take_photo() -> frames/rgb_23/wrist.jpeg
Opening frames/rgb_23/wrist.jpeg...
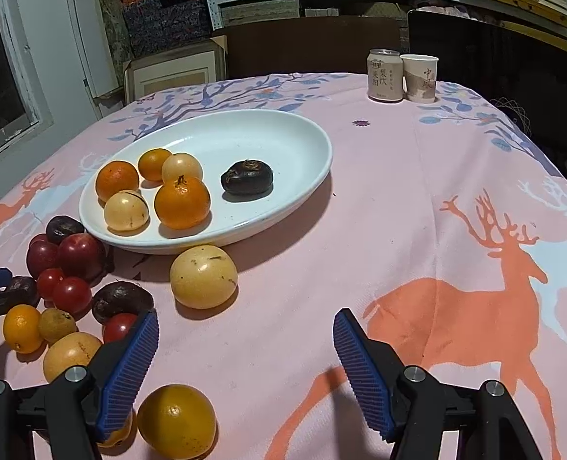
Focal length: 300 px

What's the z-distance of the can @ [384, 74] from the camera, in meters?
0.446 m.

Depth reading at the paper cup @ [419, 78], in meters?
0.441 m.

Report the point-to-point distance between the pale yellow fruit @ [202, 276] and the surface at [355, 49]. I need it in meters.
1.348 m.

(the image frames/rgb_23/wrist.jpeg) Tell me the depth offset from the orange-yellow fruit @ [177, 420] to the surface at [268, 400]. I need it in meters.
0.032 m.

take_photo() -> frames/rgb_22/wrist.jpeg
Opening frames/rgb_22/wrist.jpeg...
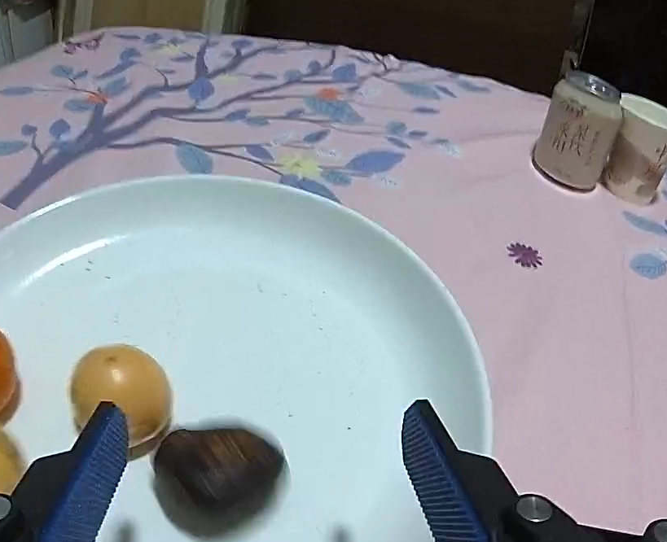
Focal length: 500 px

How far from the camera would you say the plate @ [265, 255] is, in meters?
0.267 m.

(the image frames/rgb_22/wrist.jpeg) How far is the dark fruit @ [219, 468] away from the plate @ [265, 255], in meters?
0.136 m.

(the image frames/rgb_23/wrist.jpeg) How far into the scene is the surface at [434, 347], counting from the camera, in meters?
0.148 m.

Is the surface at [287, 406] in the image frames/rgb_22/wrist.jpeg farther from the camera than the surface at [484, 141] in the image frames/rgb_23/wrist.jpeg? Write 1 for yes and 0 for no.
0

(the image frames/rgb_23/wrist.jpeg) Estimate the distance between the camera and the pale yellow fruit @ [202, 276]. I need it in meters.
0.171 m.

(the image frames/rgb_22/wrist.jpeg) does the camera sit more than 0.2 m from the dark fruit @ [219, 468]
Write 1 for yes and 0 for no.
0

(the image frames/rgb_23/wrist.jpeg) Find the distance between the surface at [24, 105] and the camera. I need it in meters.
0.975 m.

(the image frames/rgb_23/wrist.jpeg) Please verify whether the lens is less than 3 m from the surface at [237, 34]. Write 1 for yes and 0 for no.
1

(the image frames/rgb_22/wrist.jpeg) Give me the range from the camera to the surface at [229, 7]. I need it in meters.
1.177 m.

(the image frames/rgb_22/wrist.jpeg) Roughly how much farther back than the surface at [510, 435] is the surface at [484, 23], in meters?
0.884 m.

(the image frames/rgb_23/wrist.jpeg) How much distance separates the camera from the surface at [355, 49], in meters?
1.155 m.

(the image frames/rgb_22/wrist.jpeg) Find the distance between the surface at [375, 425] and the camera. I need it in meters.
0.205 m.

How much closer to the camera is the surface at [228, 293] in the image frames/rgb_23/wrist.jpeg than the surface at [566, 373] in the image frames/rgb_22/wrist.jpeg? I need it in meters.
0.067 m.

